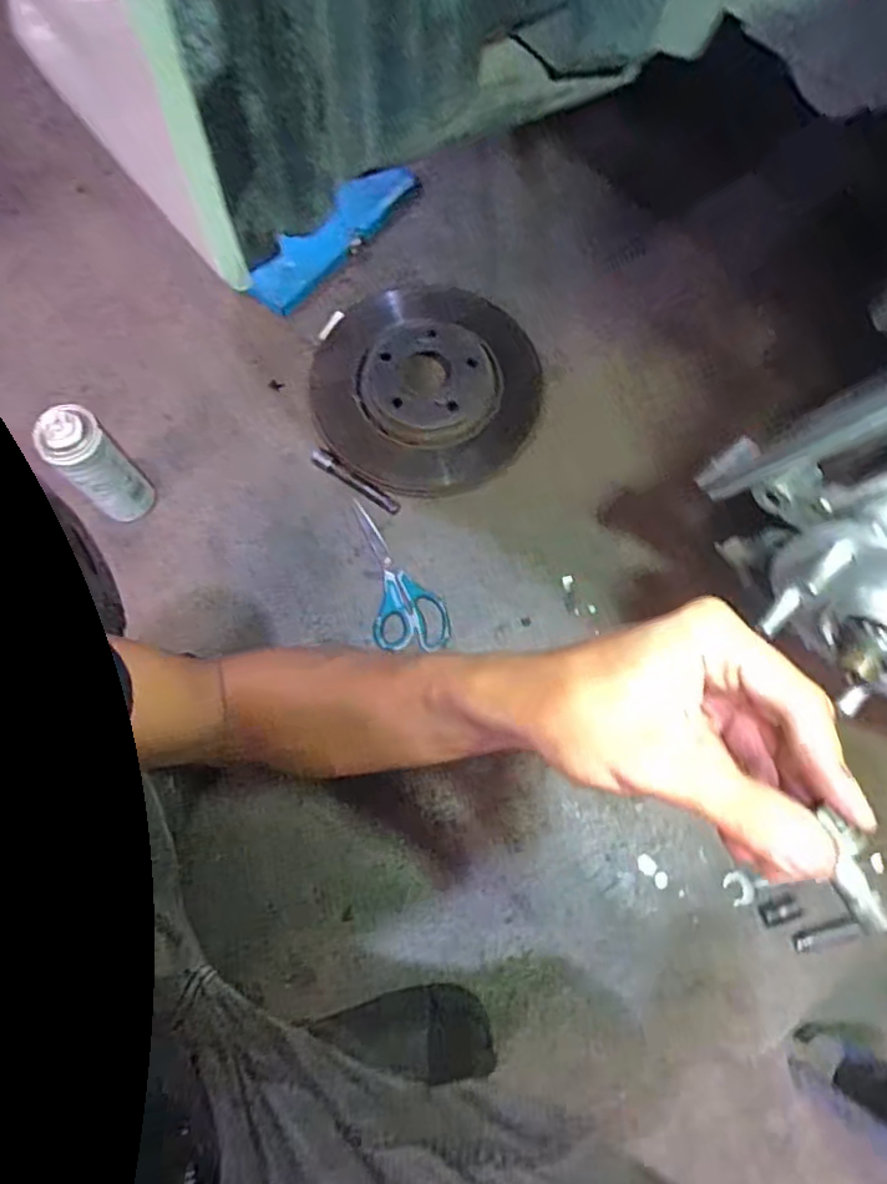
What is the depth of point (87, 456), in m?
0.723
